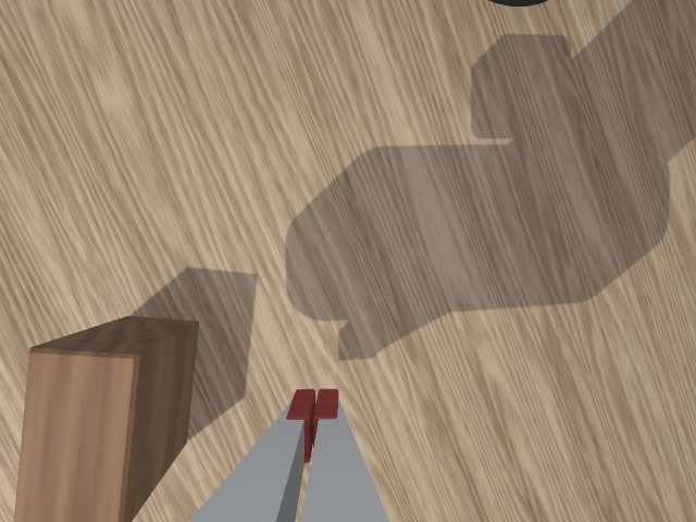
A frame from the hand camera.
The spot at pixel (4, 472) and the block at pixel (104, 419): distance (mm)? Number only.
94
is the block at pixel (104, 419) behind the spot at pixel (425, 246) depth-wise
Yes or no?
No
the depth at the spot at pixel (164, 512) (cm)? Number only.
12.3
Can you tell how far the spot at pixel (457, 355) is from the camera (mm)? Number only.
136
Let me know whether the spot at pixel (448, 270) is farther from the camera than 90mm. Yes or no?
Yes
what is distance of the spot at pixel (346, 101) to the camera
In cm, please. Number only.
12.7
